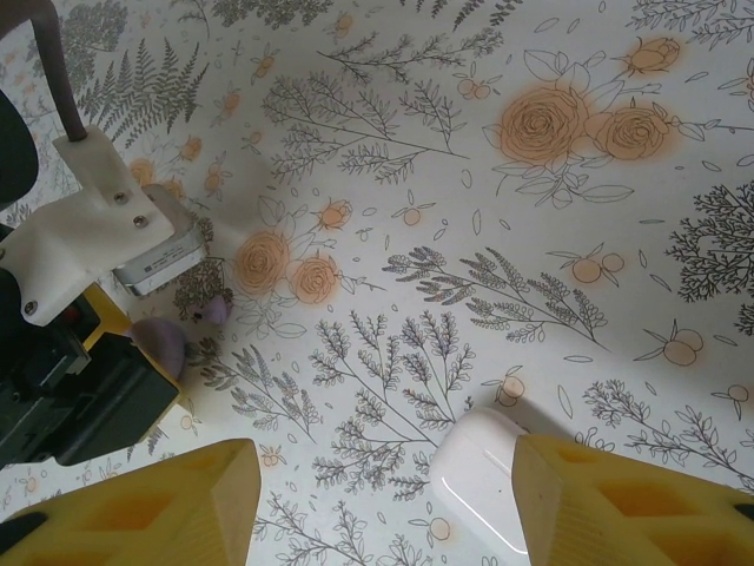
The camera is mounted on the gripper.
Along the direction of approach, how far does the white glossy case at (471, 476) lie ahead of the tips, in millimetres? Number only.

62

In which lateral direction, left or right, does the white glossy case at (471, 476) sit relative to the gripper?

right

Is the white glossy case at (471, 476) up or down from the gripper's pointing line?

down

